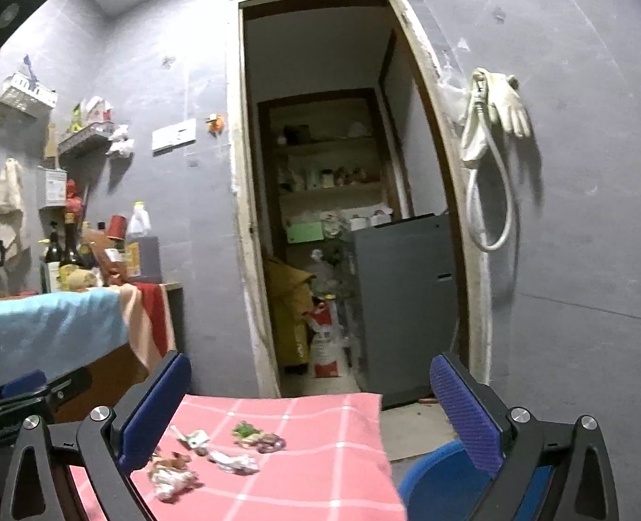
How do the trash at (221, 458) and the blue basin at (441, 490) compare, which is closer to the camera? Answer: The trash, by the look of it.
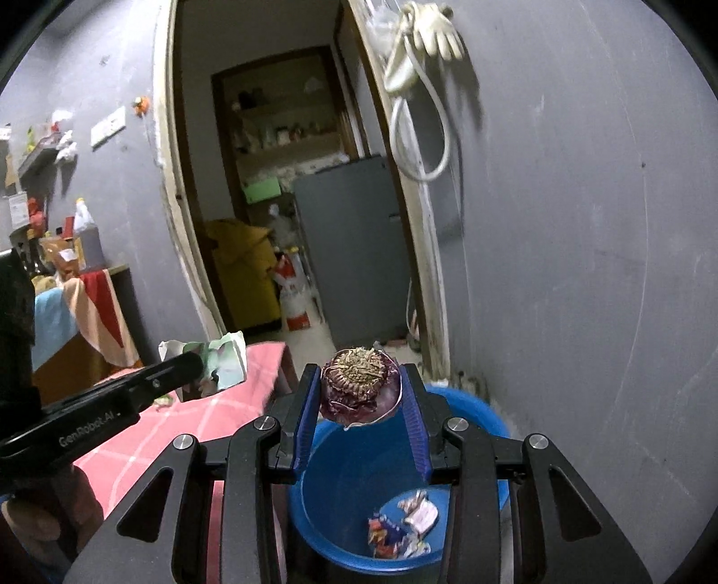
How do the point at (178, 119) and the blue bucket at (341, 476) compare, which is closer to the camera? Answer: The blue bucket at (341, 476), by the look of it.
